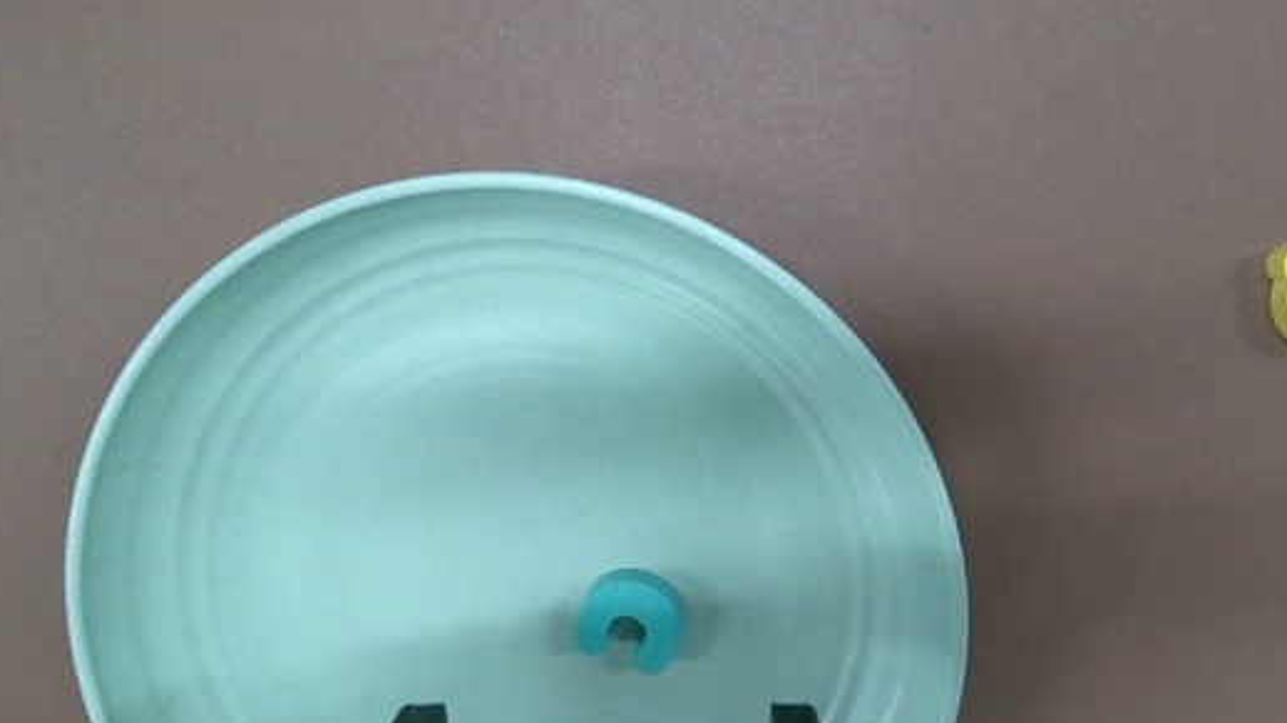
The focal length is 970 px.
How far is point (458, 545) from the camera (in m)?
0.228
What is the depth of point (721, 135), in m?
0.214
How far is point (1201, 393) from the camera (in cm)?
21.8
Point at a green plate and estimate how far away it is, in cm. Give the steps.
Pixel: (363, 530)
Endpoints: (65, 573), (965, 573)
Size in pixels = 965 - 65 = 900 px
Physical size ≈ 19.4 cm
Distance = focal length * physical size / size in pixels = 970 * 19.4 / 900 = 20.9 cm
